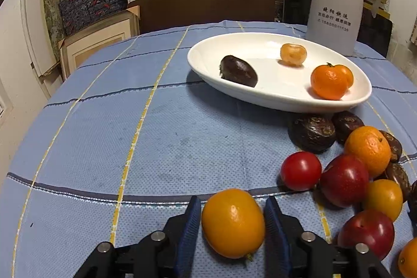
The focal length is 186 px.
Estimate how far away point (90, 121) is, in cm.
19.0
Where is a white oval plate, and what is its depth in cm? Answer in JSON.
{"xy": [295, 102], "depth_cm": 14.2}
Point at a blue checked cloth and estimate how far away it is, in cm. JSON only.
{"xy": [114, 138], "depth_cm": 17.1}
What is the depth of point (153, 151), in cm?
16.0
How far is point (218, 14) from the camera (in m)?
0.86
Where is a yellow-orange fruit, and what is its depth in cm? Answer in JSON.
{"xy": [233, 224], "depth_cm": 9.2}
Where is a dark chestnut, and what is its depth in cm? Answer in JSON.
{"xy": [238, 71], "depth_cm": 16.5}
